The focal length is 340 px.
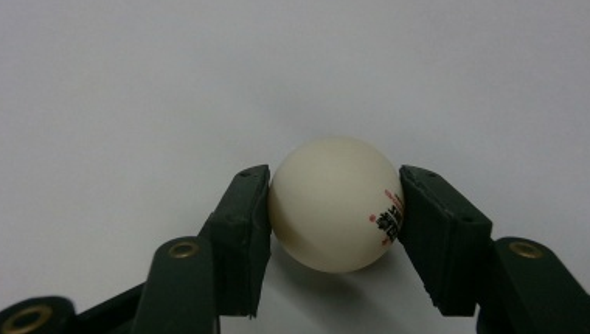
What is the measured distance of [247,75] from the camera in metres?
0.142

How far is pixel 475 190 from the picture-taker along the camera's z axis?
0.122 meters

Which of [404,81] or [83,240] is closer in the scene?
[83,240]

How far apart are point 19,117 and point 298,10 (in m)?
0.123

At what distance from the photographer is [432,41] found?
15.1cm

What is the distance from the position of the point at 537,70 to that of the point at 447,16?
0.047 m

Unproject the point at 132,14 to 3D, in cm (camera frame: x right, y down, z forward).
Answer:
(-7.3, -6.9, 15.5)

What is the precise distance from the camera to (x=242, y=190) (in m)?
0.084

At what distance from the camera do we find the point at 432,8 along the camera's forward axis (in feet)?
0.523

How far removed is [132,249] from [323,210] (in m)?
0.071

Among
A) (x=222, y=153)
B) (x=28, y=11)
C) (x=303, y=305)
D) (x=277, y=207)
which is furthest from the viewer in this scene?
(x=28, y=11)

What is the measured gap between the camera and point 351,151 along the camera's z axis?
3.34 inches

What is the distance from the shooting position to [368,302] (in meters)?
0.105

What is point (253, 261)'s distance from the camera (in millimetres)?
74

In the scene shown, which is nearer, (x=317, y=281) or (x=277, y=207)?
(x=277, y=207)

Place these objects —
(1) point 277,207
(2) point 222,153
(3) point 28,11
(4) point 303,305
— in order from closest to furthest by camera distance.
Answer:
(1) point 277,207 → (4) point 303,305 → (2) point 222,153 → (3) point 28,11

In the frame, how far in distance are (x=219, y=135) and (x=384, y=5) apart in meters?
0.101

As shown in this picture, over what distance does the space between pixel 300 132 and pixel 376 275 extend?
0.192 ft

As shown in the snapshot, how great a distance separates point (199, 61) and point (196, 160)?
0.047 meters

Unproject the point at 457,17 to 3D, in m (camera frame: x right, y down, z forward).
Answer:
(0.077, -0.070, 0.157)

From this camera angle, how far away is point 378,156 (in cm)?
8.7

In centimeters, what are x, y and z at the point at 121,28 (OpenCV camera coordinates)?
(-7.6, -6.1, 15.2)

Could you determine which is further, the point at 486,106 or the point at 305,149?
the point at 486,106
